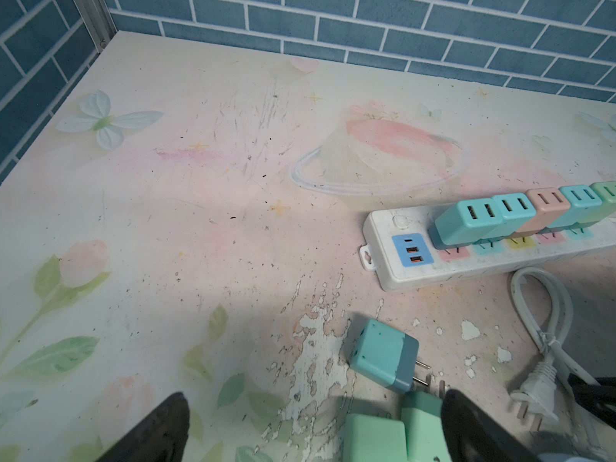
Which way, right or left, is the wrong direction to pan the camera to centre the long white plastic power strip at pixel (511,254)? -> left
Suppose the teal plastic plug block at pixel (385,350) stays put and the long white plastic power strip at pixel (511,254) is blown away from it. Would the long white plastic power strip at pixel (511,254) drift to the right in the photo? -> yes
